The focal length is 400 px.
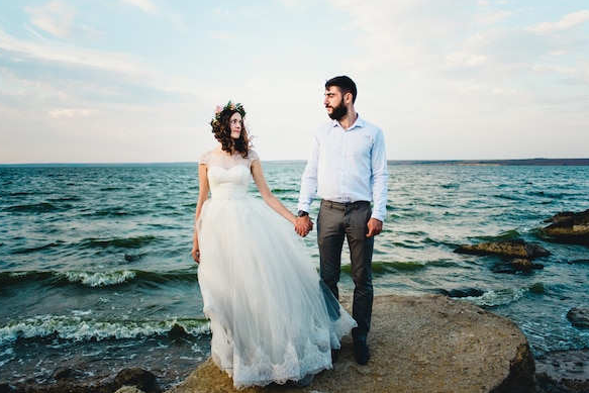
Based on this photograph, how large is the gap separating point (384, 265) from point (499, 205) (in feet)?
67.7

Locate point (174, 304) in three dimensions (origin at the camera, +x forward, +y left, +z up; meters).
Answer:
(8.53, 2.54, -2.29)

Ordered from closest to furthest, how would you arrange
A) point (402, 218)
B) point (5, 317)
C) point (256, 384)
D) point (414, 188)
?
point (256, 384) → point (5, 317) → point (402, 218) → point (414, 188)

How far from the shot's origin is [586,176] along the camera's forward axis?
77.8m

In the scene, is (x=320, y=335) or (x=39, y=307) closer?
(x=320, y=335)

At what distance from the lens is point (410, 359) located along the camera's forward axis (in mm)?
3865

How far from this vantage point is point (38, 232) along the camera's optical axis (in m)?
16.4

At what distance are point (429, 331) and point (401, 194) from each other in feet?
116

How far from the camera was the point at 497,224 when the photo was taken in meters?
20.1

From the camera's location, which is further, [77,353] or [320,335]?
[77,353]

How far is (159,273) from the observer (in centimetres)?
1049

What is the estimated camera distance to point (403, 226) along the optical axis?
19069 mm

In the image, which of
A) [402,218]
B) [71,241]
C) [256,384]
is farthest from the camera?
[402,218]

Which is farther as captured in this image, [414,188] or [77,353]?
[414,188]

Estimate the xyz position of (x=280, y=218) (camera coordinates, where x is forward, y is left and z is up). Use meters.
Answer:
(4.16, 0.14, -0.23)

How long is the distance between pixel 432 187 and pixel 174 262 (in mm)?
43179

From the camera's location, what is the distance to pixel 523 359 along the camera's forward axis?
12.8 ft

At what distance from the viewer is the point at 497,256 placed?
502 inches

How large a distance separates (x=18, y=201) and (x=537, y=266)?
30.8 meters

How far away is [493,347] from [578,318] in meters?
4.14

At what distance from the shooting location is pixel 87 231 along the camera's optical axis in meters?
17.1

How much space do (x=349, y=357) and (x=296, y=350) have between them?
2.50 feet

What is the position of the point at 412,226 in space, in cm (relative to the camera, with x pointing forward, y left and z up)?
(1913, -560, -144)
